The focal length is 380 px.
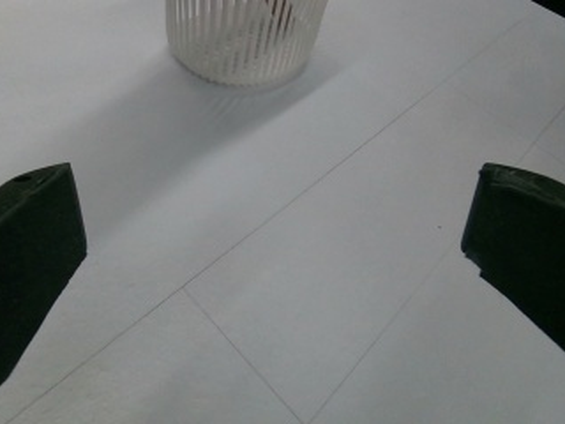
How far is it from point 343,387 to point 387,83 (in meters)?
0.256

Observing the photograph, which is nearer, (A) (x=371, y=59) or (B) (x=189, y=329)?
(B) (x=189, y=329)

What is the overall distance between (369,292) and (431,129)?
0.163 m

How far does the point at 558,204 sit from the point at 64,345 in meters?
0.197

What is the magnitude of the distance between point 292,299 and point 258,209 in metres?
0.061

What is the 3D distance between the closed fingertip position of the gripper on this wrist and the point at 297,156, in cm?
17.2

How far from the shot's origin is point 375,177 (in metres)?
0.281

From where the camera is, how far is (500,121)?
13.84 inches

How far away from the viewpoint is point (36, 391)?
16.3cm

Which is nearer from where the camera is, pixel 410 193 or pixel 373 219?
pixel 373 219

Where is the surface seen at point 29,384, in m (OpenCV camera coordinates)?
(-0.115, 0.079, 0.164)

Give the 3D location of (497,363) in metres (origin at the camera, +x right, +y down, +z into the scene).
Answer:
(0.121, 0.085, 0.226)

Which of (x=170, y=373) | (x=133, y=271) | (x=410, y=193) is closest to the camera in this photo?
(x=170, y=373)

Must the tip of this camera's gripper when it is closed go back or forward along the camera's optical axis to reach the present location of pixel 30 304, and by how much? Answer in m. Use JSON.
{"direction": "back", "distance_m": 0.042}

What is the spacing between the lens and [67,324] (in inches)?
7.14

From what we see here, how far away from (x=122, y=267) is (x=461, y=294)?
203mm

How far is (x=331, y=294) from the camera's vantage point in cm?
22.5

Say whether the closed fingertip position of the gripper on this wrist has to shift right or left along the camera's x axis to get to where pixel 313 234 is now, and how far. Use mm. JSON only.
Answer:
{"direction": "right", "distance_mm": 24}

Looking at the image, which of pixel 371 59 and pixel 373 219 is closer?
pixel 373 219

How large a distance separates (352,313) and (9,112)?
254 millimetres

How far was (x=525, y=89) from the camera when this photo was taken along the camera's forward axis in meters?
0.388

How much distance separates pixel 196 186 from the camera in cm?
24.3

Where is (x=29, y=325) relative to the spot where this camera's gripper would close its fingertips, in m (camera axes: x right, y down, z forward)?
(-0.041, 0.025, -0.042)

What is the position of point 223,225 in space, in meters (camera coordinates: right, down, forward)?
(-0.036, 0.008, 0.232)

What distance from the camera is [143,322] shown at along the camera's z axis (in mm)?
191

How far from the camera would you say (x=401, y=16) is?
41.2cm

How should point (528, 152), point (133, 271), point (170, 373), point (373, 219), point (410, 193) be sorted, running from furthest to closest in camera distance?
1. point (528, 152)
2. point (410, 193)
3. point (373, 219)
4. point (133, 271)
5. point (170, 373)
